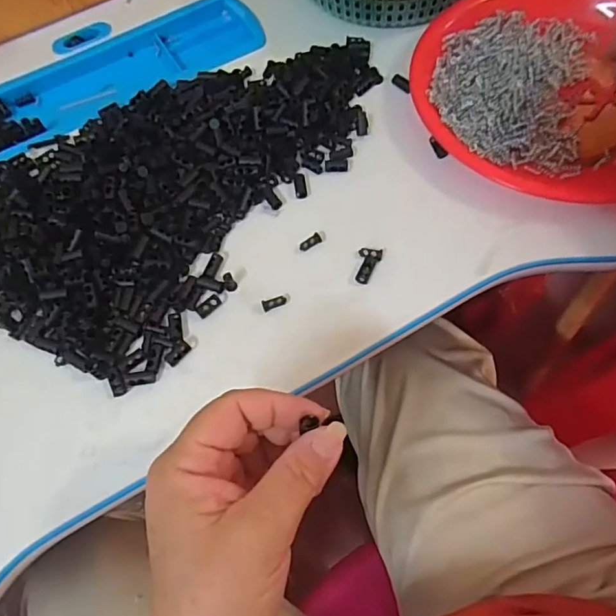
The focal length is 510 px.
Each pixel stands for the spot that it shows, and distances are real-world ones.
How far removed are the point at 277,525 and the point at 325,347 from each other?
0.152 m

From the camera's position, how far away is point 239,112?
402 millimetres

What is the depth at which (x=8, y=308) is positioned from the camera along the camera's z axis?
355 millimetres

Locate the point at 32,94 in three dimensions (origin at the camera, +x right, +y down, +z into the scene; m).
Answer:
(-0.255, -0.198, 0.468)

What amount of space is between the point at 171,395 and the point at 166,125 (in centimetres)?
21.9

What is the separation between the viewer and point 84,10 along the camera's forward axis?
504 mm

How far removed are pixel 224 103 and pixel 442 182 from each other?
0.184 metres

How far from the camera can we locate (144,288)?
35.2cm

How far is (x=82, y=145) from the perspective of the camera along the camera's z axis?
1.360 ft

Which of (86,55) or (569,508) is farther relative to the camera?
(86,55)

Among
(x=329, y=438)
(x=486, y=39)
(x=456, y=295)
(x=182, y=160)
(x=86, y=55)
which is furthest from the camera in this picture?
(x=86, y=55)

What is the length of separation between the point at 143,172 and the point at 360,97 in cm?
18.9

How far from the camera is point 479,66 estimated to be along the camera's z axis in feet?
1.371

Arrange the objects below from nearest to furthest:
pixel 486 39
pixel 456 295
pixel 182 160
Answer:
pixel 456 295 → pixel 182 160 → pixel 486 39

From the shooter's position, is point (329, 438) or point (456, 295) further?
point (456, 295)

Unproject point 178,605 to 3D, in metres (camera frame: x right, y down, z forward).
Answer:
(-0.048, 0.110, 0.188)

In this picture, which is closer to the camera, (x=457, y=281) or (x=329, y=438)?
(x=329, y=438)

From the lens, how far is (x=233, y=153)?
39.0cm

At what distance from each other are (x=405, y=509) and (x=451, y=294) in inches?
7.63

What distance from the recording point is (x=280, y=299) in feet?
1.144

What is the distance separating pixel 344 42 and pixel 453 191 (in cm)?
18.3

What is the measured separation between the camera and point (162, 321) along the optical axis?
1.129 feet

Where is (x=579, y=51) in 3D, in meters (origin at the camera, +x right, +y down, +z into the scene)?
(0.227, -0.215, 0.430)
